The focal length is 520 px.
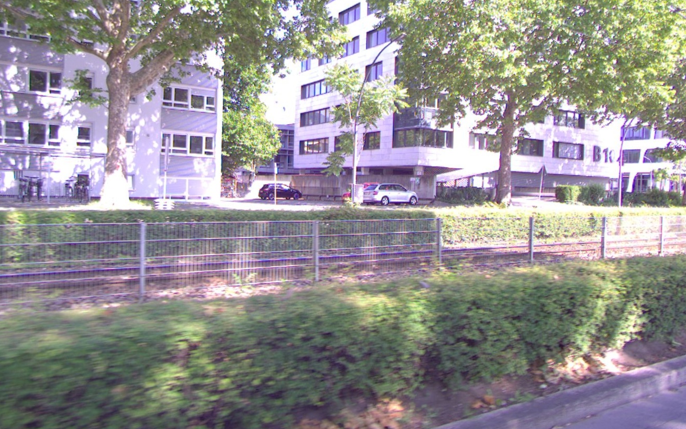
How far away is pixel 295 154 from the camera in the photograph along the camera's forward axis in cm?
6333

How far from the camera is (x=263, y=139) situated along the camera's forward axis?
48.2 meters

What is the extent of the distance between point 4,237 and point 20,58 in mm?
24137

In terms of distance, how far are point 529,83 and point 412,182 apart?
12195mm

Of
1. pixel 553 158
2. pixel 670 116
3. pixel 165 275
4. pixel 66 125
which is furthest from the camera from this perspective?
pixel 553 158

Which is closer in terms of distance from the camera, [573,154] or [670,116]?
[670,116]

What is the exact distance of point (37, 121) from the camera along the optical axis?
31.6 metres

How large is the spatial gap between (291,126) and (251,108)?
2855 cm

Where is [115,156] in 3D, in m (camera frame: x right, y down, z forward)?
(-9.25, -2.25, 19.95)

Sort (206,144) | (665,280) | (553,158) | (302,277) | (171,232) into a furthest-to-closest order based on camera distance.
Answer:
(553,158), (206,144), (171,232), (302,277), (665,280)

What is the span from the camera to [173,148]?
36110 mm

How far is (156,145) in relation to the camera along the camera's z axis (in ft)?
103

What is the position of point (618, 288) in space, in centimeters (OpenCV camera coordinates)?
(227, 58, 461)

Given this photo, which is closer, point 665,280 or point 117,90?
point 665,280

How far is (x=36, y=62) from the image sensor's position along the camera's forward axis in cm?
2715

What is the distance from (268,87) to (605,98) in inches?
1164

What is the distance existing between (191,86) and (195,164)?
4906 millimetres

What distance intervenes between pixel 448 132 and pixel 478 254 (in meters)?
38.5

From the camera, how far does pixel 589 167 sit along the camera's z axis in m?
60.8

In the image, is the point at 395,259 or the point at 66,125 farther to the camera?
the point at 66,125

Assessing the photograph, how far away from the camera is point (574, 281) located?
431 centimetres

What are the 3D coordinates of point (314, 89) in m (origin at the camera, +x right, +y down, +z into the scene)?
(-3.78, -15.29, 64.89)

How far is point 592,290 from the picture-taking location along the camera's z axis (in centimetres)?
442
